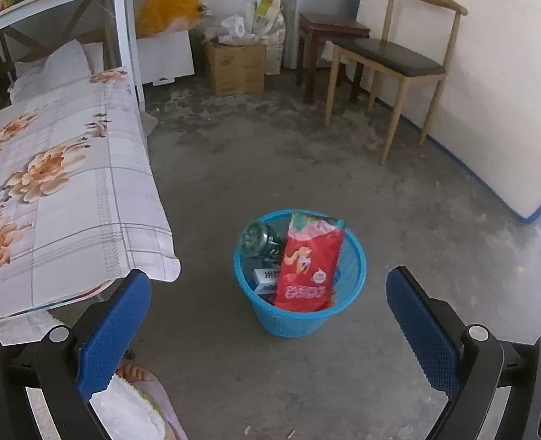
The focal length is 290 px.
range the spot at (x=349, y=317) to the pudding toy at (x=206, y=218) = No pudding toy in view.
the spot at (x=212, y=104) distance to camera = 54.2 in.
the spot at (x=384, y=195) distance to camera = 38.8 in.
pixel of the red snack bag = (x=309, y=265)
